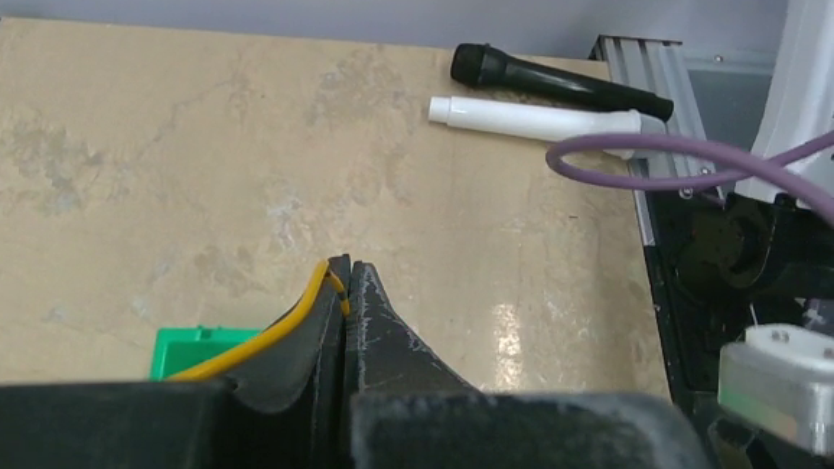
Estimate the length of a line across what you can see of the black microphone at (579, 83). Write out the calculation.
Actual span ~ 23.3 cm
Opposite edges: (451, 60), (671, 101)
Span in pixels = sqrt((671 - 451)**2 + (101 - 60)**2) = 224 px
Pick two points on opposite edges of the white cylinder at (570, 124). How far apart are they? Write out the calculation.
Actual span ~ 22.0 cm
Opposite edges: (428, 113), (652, 131)
Span in pixels = sqrt((652 - 428)**2 + (131 - 113)**2) = 225 px
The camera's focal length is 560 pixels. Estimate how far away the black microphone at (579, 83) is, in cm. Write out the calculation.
Distance from the camera = focal length * actual span / span in pixels = 560 * 23.3 / 224 = 58.2 cm
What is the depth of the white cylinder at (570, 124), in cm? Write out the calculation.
Distance from the camera = focal length * actual span / span in pixels = 560 * 22.0 / 225 = 54.8 cm
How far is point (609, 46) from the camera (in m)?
0.659
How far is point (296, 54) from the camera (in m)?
0.634
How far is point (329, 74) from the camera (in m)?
0.621
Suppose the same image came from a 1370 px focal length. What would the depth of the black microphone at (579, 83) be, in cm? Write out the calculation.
Distance from the camera = focal length * actual span / span in pixels = 1370 * 23.3 / 224 = 142.5 cm
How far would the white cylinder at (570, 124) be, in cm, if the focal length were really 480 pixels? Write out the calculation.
Distance from the camera = focal length * actual span / span in pixels = 480 * 22.0 / 225 = 46.9 cm
